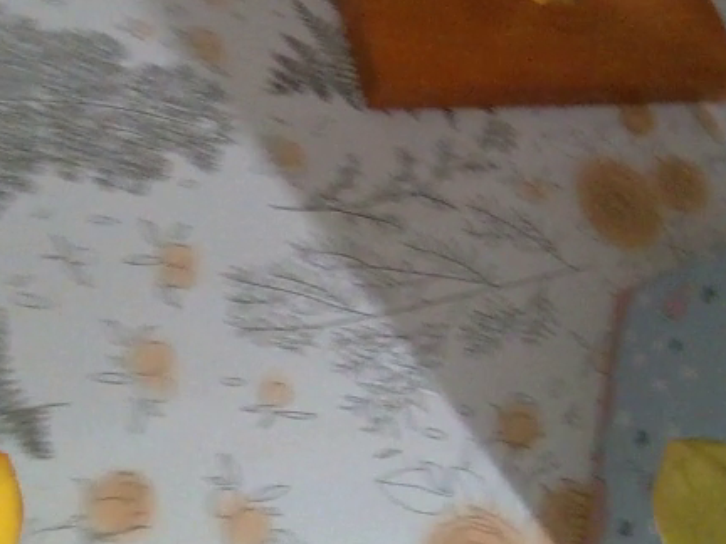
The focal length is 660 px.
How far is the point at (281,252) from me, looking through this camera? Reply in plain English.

The depth of the point at (281,252) is 23.9 cm.

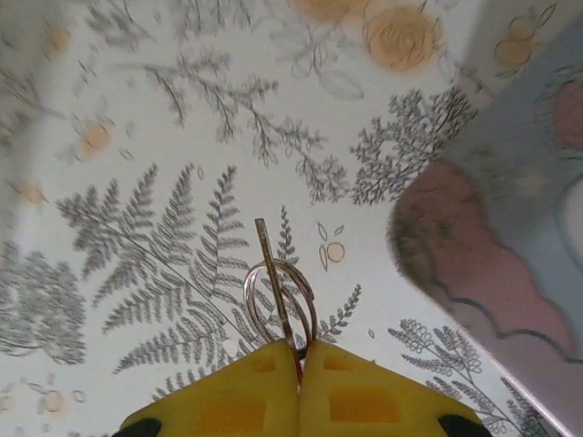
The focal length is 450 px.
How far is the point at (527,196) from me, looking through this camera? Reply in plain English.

The depth of the point at (527,196) is 9.3 cm.

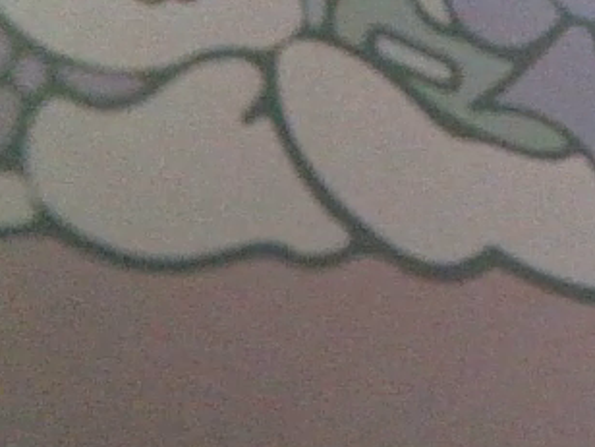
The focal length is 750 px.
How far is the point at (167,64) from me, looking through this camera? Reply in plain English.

The depth of the point at (167,64) is 5.0 cm.

